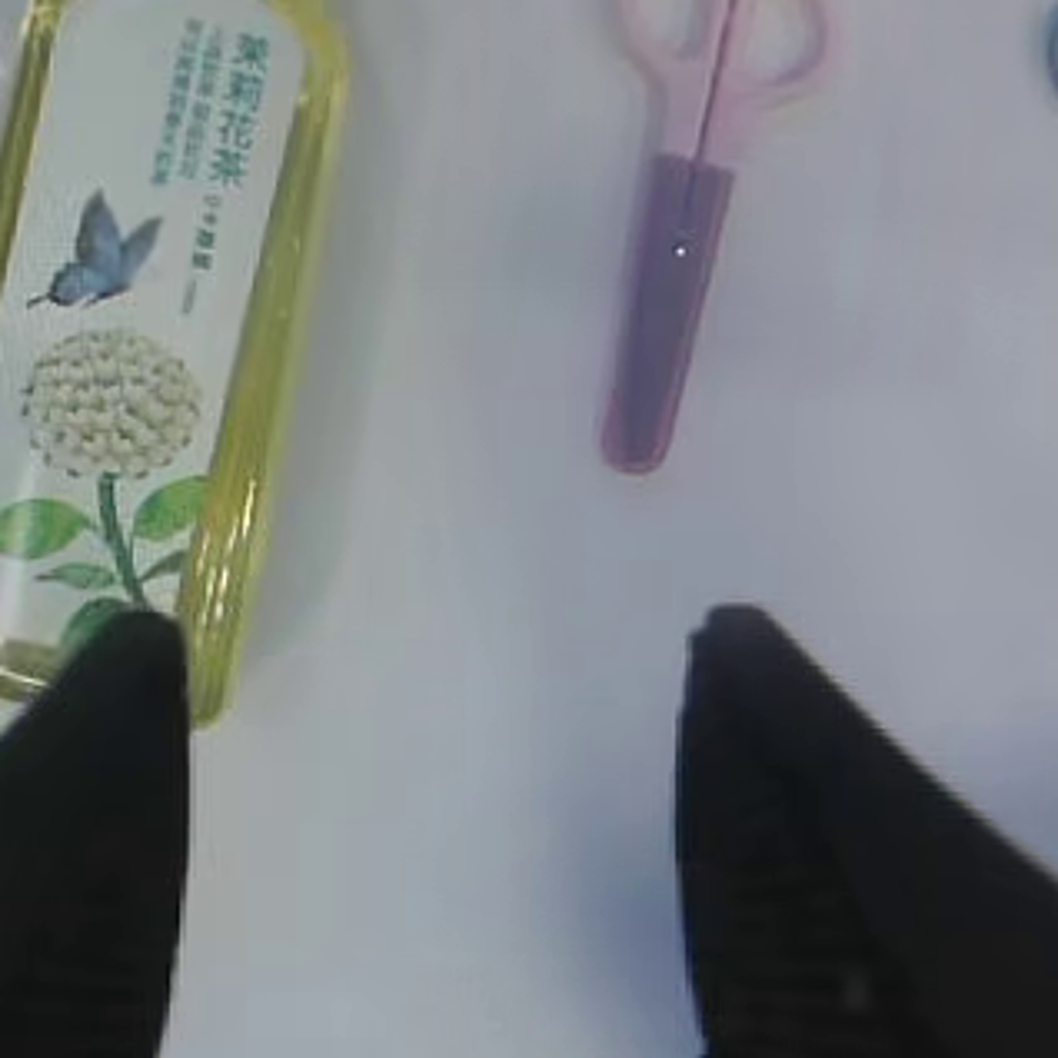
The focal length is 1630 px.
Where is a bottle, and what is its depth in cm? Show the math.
Position in the image: (108, 437)
Edges: (2, 146), (321, 224)
Apparent size = √((321 - 2)² + (224 - 146)²) = 328 px
True size ≈ 5.7 cm
Distance = focal length × true size / apparent size = 1630 × 5.7 / 328 = 28.3 cm
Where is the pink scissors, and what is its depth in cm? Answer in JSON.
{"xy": [713, 88], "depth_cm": 36.5}
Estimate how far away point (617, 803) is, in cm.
33.1
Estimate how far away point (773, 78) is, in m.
0.370
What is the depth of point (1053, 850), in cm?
34.6
